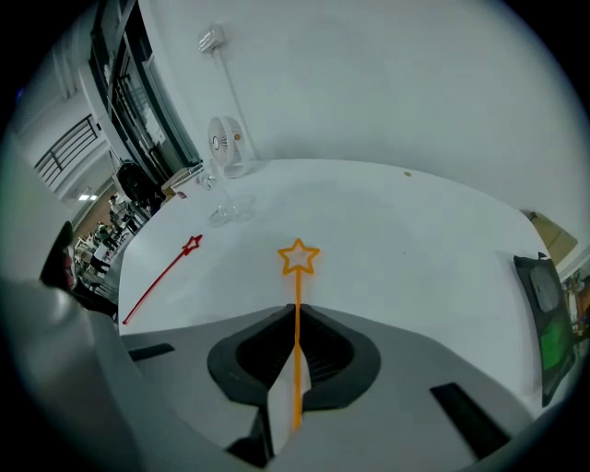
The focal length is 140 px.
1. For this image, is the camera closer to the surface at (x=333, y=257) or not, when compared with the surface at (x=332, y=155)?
yes
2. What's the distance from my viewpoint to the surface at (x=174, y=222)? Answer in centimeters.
Somewhere near 30.9 cm.
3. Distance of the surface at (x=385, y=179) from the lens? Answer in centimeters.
It's 21.9 cm away.
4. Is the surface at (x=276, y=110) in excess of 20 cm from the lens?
yes
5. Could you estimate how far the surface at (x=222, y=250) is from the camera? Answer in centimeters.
Its depth is about 19.1 cm.
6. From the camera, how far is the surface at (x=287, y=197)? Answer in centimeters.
24.3 cm, roughly.
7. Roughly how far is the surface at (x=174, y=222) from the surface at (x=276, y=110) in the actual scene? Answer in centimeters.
Somewhere around 45.0 cm.
